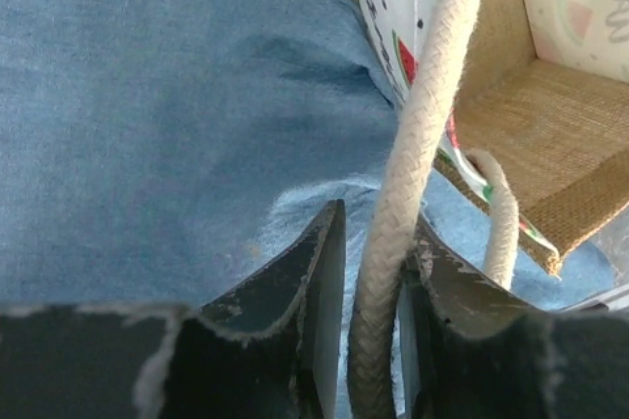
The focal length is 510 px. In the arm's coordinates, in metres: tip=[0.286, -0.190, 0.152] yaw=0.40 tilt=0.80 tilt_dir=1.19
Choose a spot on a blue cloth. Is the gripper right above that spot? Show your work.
Blue cloth: pixel (165, 91)
Spot straight below the gripper: (211, 109)
Error right in the image ≈ -0.019 m
Error up in the image ≈ 0.011 m
Image right, in the arm's axes = (cos(yaw), sin(yaw)) = (cos(0.40), sin(0.40)) = (0.921, 0.389)
Image up, in the arm's axes = (-sin(yaw), cos(yaw)) = (-0.389, 0.921)
Move = error right · image right + error up · image up = -0.019 · (0.921, 0.389) + 0.011 · (-0.389, 0.921) = (-0.022, 0.003) m
New position = tip + move = (0.286, -0.190) + (-0.022, 0.003) = (0.264, -0.187) m
Length of the move = √((-0.022)² + 0.003²) = 0.022 m
Lined up (within 0.02 m)? 0.022 ≥ 0.02, so no
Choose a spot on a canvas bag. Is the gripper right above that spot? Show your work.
Canvas bag: pixel (579, 142)
Spot straight below the gripper: (211, 109)
Error right in the image ≈ 0.160 m
Error up in the image ≈ -0.023 m
Image right, in the arm's axes = (cos(yaw), sin(yaw)) = (cos(0.40), sin(0.40)) = (0.921, 0.389)
Image up, in the arm's axes = (-sin(yaw), cos(yaw)) = (-0.389, 0.921)
Move = error right · image right + error up · image up = 0.160 · (0.921, 0.389) + (-0.023) · (-0.389, 0.921) = (0.156, 0.041) m
New position = tip + move = (0.286, -0.190) + (0.156, 0.041) = (0.442, -0.149) m
Length of the move = √(0.156² + 0.041²) = 0.161 m
Lined up (within 0.02 m)? 0.161 ≥ 0.02, so no
